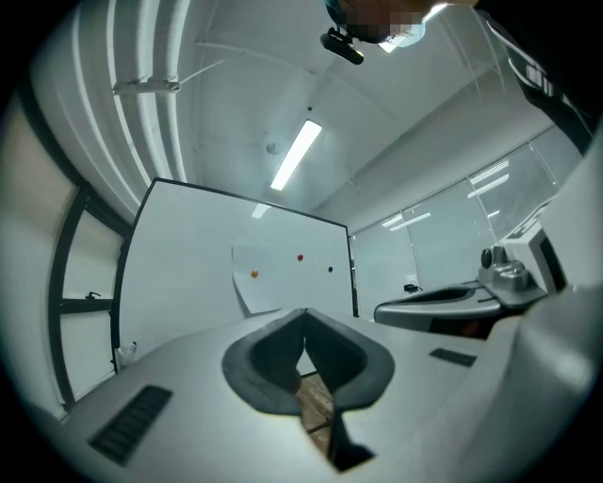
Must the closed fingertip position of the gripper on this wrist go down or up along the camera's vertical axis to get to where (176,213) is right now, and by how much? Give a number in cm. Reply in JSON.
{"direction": "up", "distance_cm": 16.6}

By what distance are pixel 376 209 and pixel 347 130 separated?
132.6 centimetres

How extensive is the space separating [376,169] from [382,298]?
2.18m

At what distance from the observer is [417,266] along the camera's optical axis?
5.109 feet

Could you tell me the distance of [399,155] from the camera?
1.84m

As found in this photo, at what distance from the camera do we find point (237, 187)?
8.702 feet

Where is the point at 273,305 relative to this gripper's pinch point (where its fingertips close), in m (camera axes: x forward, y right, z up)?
(0.469, -0.135, -0.231)

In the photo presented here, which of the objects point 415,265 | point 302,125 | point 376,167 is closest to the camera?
point 302,125

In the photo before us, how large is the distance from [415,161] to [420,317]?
254.5 cm

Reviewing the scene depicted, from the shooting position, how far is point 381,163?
2136mm

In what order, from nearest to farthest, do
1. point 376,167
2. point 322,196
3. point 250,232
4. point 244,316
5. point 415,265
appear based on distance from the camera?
point 244,316 < point 250,232 < point 415,265 < point 376,167 < point 322,196

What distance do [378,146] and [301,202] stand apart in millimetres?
1868

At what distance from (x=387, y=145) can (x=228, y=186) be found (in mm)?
3023

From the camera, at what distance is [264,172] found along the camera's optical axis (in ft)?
7.76

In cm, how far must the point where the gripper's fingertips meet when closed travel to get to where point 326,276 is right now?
68.7

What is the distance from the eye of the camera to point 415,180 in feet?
5.45

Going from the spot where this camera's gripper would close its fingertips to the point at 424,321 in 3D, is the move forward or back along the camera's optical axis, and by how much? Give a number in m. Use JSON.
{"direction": "back", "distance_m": 0.036}

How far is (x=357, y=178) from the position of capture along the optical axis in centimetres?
257.2

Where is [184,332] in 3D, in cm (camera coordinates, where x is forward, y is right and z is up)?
(37.4, -43.5, -34.1)

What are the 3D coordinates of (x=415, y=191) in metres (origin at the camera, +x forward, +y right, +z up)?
(1.663, 1.601, 0.685)

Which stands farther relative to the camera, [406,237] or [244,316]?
[406,237]

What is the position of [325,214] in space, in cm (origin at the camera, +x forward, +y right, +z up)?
(329.1, 53.5, 59.7)

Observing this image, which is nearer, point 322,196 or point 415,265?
point 415,265

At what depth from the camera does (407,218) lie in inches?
69.95

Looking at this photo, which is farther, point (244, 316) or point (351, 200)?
point (351, 200)

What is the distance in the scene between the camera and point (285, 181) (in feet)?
6.57

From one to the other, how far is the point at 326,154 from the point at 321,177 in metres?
0.49
